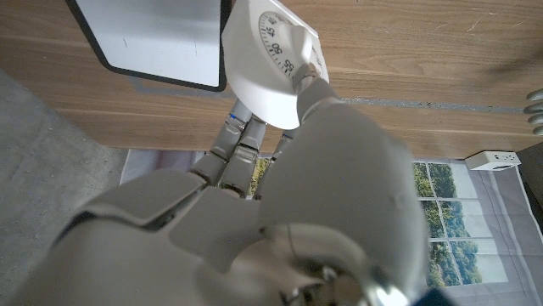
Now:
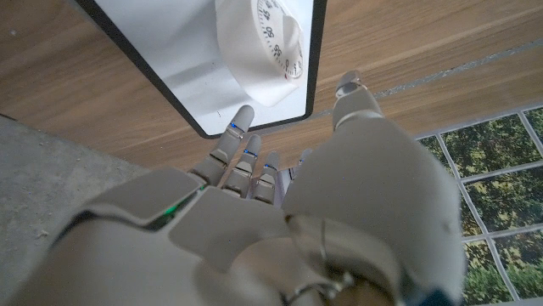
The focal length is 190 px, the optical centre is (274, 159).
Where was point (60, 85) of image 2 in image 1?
out of view
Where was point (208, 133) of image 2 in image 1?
[110, 63]
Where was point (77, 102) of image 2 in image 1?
out of view
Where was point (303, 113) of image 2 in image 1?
[216, 84]
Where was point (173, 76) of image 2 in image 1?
out of view
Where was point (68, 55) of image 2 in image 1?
out of view
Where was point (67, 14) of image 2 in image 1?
out of view
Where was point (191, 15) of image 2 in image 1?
out of view
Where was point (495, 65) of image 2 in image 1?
[360, 108]
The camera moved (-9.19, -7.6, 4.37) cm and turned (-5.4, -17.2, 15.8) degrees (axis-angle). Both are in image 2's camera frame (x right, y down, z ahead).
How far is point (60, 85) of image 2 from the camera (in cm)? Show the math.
Match in image 1: out of view, so can't triangulate
Estimated depth ≈ 23.0 cm
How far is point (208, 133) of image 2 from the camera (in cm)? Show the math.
Match in image 1: (110, 63)
Lens distortion: small, but non-square pixels can throw off triangulation
Estimated depth ≈ 35.1 cm
